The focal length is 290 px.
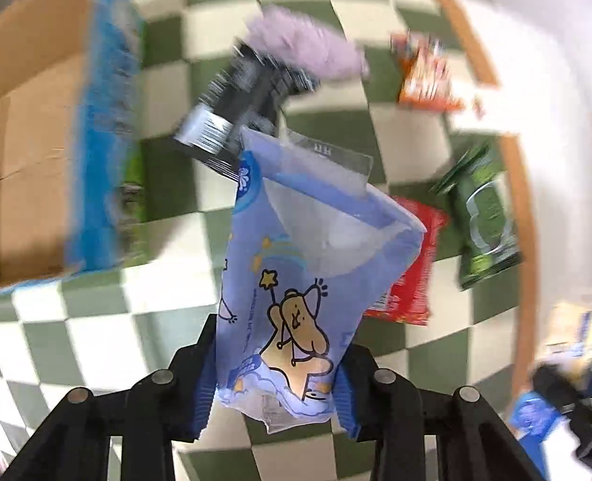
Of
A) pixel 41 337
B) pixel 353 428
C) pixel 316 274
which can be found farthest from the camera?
pixel 41 337

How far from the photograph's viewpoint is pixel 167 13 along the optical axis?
0.826 ft

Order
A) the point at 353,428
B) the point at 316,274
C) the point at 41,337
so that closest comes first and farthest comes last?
the point at 353,428 < the point at 316,274 < the point at 41,337

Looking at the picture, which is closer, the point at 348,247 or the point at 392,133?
the point at 348,247

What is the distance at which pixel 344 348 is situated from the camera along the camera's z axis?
87mm

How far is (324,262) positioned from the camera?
0.086m

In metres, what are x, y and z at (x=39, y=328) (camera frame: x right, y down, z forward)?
(-0.295, 0.103, 0.227)

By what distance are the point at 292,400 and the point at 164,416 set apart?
0.047 metres

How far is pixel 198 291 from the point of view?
0.252 m

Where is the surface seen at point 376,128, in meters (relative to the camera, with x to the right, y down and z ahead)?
(0.083, -0.113, 0.274)

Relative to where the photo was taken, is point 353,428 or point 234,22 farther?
point 234,22

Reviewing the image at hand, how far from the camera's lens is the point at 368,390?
0.245 ft

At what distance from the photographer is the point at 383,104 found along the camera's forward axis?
0.906ft

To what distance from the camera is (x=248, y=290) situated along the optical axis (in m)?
0.090

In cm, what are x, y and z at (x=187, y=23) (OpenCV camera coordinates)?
(-11.9, -25.5, 25.3)

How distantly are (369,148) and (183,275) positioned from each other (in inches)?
8.46

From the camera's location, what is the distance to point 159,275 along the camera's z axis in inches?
9.79

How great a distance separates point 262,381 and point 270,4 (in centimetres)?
37.5

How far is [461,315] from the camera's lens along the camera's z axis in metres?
0.276

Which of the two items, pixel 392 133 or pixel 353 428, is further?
pixel 392 133

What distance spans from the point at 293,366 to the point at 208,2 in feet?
1.282

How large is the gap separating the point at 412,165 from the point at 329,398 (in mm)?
252

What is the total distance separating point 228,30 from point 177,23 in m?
0.066
